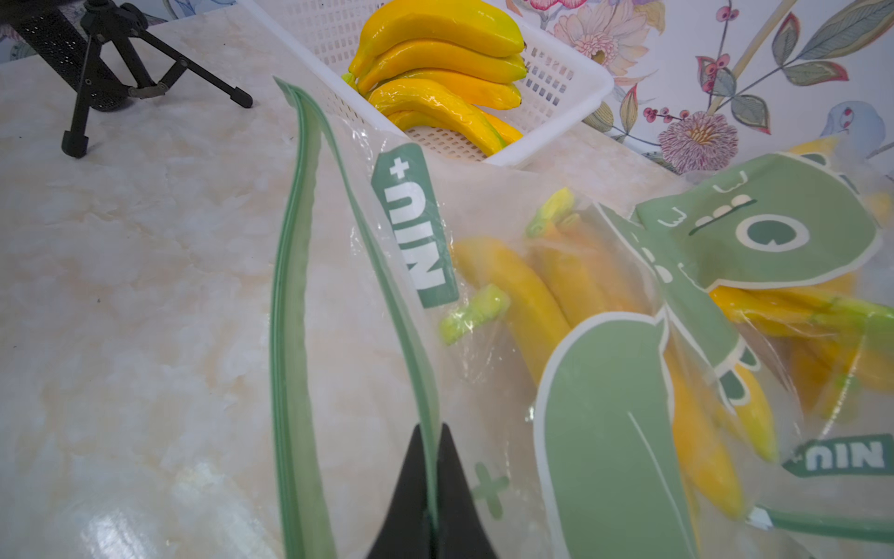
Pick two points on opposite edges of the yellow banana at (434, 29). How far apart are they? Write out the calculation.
Physical size ≈ 16.3 cm
Opposite edges: (359, 40), (512, 19)
Apparent size = sqrt((512 - 359)^2 + (40 - 19)^2) = 154 px
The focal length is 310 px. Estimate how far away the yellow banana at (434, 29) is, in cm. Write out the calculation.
Depth = focal length * physical size / apparent size = 310 * 16.3 / 154 = 32.8 cm
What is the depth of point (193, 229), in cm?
29.0
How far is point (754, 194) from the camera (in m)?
0.298
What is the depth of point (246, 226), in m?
0.300
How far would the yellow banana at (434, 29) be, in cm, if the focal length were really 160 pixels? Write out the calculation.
Depth = focal length * physical size / apparent size = 160 * 16.3 / 154 = 16.9 cm
